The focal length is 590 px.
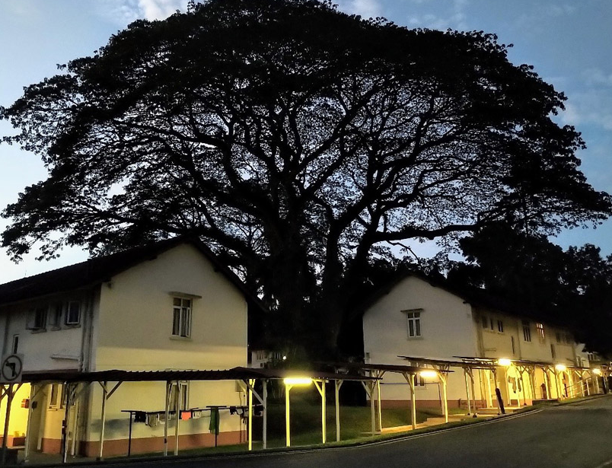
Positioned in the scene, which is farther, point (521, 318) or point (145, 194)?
point (521, 318)

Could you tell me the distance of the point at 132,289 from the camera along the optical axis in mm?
20184

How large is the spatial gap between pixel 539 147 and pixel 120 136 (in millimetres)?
20228

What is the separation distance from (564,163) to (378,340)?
14.1 meters

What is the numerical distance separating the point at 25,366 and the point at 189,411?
22.9ft

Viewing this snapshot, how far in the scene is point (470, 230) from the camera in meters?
32.6

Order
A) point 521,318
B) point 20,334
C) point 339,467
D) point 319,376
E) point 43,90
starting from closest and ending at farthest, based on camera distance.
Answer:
point 339,467 < point 319,376 < point 20,334 < point 43,90 < point 521,318

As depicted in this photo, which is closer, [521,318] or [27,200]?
[27,200]

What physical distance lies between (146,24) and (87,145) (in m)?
6.14

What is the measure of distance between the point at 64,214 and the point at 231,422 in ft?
45.7

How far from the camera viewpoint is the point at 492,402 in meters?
32.1

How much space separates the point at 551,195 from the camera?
30.6m

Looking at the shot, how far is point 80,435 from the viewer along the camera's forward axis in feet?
58.6

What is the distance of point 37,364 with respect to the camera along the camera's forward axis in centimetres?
2069

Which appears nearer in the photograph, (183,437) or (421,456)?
(421,456)

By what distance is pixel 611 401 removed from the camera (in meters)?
34.8

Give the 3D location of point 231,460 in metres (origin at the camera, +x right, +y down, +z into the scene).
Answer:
(-1.94, 5.85, 15.41)

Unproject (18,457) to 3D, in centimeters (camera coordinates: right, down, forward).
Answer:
(-845, 658, 1744)

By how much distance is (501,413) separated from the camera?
2727cm

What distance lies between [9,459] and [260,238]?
18916 mm

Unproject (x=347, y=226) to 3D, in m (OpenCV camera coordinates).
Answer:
(2.24, -0.41, 32.02)

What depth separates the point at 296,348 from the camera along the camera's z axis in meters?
27.2

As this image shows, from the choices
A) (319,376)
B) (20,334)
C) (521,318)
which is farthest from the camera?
(521,318)
